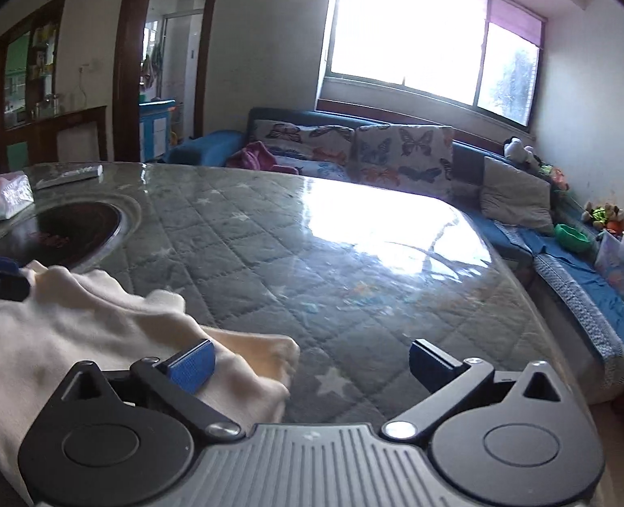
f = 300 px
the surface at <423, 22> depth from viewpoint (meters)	1.95
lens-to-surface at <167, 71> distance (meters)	3.24
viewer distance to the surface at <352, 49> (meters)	2.19
